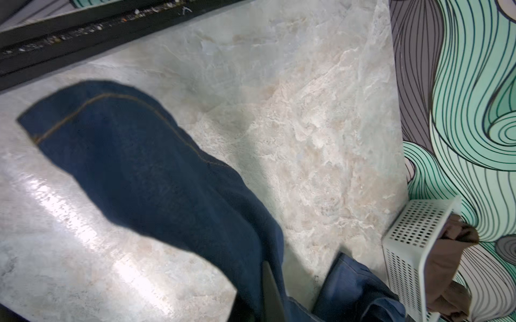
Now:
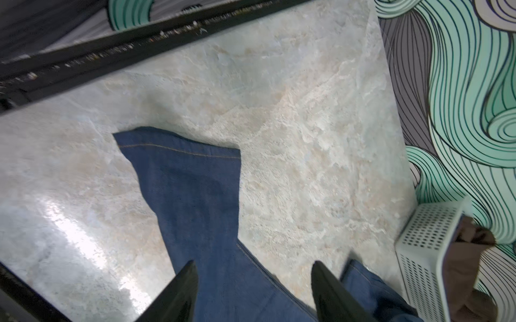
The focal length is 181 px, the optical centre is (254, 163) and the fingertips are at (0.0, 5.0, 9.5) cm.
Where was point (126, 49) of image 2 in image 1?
[93, 31]
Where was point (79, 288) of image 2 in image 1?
[51, 299]
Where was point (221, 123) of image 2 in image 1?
[205, 122]
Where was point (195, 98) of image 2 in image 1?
[174, 94]
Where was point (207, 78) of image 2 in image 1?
[189, 70]
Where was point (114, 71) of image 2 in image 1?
[76, 63]
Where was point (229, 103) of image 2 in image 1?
[215, 100]
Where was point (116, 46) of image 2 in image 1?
[81, 27]
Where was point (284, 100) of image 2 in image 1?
[277, 95]
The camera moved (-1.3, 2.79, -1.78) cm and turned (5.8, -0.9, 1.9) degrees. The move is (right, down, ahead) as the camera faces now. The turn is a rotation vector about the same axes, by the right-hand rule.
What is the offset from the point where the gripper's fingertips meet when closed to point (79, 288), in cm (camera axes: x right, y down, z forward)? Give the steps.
Match in image 1: (51, 299)
Lens distortion: small
Corrected for the turn = (51, 299) rotated by (-5.8, 0.9, -1.9) degrees = (45, 335)
Shift in y = 335 - 288 = 47 px
Pixels from centre = 335 - 163 = 172 px
Depth = (focal length * move down - pixels from centre * move ahead) / shift = (181 * 2.79 - 172 * (-1.78)) / 47 = (504.99 - (-306.16)) / 47 = 811.15 / 47 = 17.3 cm
Right of the camera ≈ -16.8 cm
Down from the camera ≈ 11.2 cm
From the fingertips = (right, down, depth) - fingertips = (-16.8, 11.2, 17.3) - (0.0, 5.0, 9.5) = (-16.8, 6.2, 7.8) cm
Between the fingers? no
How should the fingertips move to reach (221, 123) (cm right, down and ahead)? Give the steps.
Match in image 1: (205, 122)
Lens distortion: small
Corrected for the turn = (205, 122) rotated by (-5.8, 0.9, -1.9) degrees = (208, 143)
Shift in y = 143 - 123 = 20 px
Pixels from centre = 143 - 163 = -20 px
Depth = (focal length * move down - pixels from centre * move ahead) / shift = (181 * 2.79 - (-20) * (-1.78)) / 20 = (504.99 - 35.6) / 20 = 469.39 / 20 = 23.5 cm
Right of the camera ≈ -4.3 cm
Down from the camera ≈ -4.9 cm
From the fingertips = (right, down, depth) - fingertips = (-4.3, -4.9, 23.5) - (0.0, 5.0, 9.5) = (-4.3, -9.9, 14.0) cm
Between the fingers? no
